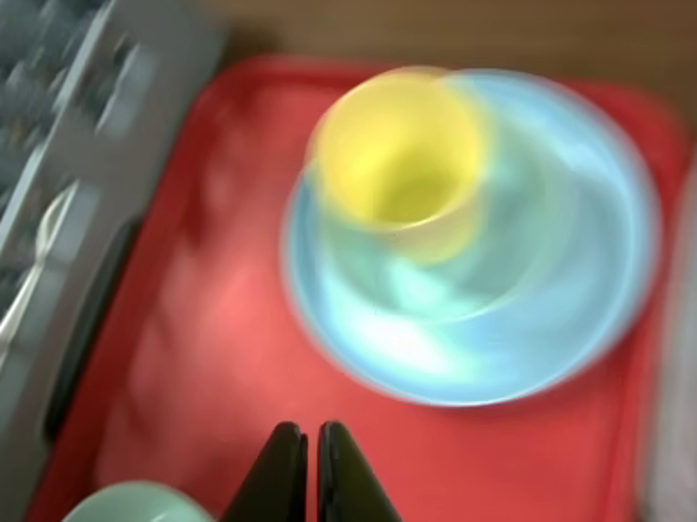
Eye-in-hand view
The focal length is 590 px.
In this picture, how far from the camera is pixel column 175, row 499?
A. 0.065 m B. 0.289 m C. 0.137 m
B.
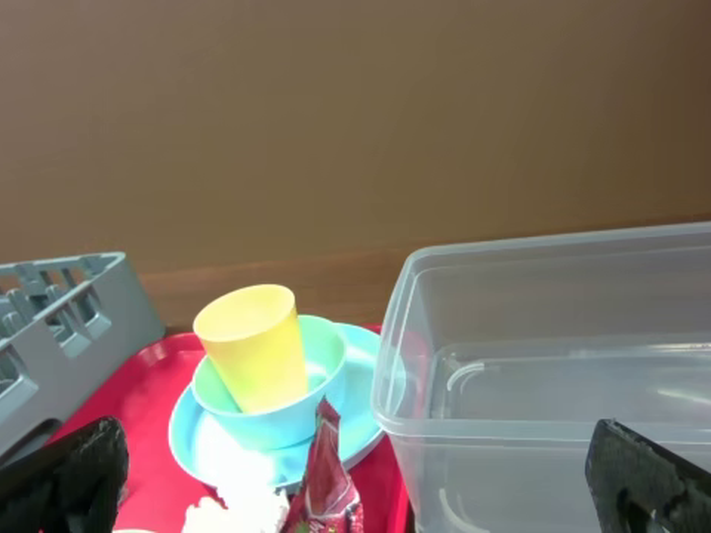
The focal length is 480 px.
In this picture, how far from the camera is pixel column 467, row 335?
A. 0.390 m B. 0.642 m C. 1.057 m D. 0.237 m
A.
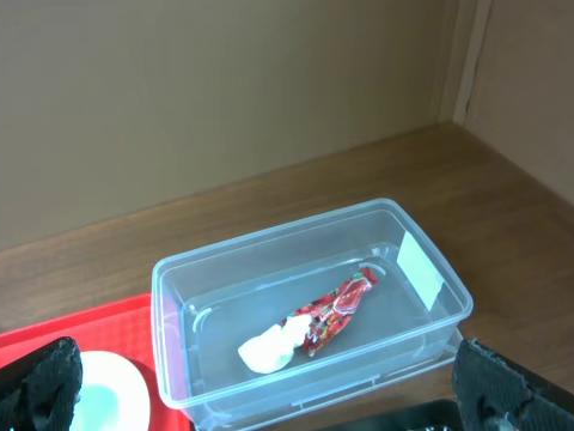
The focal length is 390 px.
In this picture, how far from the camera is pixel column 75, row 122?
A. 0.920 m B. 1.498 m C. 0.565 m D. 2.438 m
C.
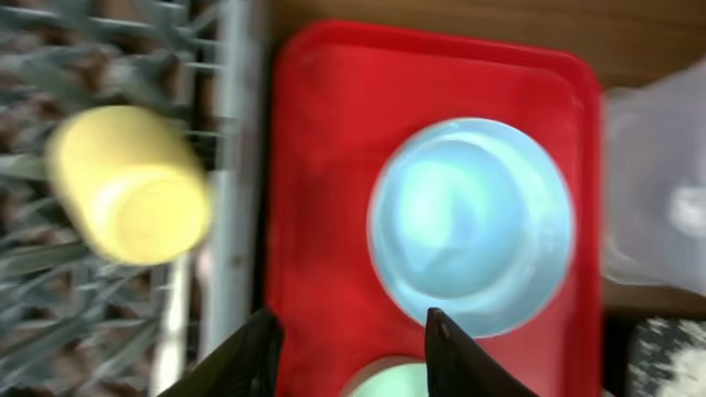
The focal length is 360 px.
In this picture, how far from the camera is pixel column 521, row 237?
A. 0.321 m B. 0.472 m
A.
